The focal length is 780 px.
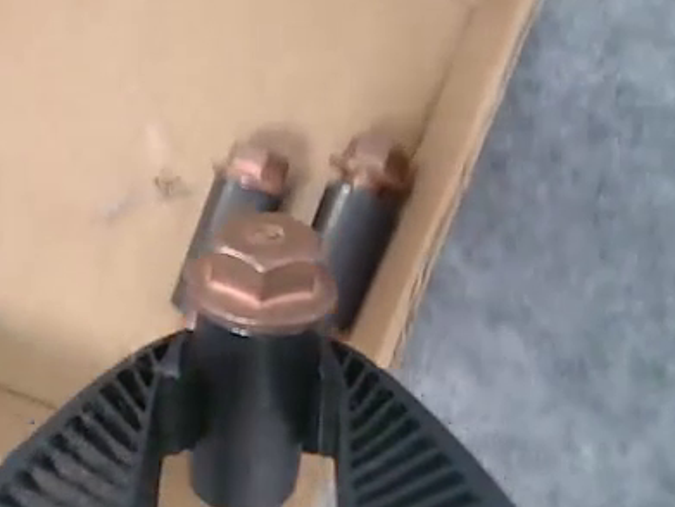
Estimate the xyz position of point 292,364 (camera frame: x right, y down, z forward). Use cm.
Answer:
(-0.6, 1.5, 10.7)

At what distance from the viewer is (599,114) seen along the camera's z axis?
210 mm

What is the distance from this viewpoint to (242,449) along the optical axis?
11.3cm

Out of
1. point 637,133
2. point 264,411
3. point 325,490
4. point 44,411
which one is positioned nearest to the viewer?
point 264,411

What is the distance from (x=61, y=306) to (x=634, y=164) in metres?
0.15

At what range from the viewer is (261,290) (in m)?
0.10

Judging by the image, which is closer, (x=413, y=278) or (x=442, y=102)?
(x=413, y=278)

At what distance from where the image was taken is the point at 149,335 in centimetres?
19.6

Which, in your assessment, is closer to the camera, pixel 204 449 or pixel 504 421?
pixel 204 449

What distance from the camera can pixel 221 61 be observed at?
202mm

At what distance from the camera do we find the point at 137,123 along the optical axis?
200 millimetres

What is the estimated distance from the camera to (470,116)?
0.571 feet

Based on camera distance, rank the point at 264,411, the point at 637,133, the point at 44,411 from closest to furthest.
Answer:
the point at 264,411
the point at 44,411
the point at 637,133

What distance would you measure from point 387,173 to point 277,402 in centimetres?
8.8

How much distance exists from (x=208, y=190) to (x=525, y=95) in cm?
8.8

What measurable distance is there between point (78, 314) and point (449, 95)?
0.11m

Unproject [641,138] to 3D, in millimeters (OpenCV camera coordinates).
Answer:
(80, -30, 210)

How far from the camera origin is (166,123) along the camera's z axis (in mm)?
200

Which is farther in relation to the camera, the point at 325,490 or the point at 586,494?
the point at 586,494

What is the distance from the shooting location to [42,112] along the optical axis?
198mm

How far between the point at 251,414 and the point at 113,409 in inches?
0.76

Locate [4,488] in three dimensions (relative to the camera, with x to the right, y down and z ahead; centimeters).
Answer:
(-3.7, 2.6, 8.7)

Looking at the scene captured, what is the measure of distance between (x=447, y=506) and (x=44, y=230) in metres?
0.14
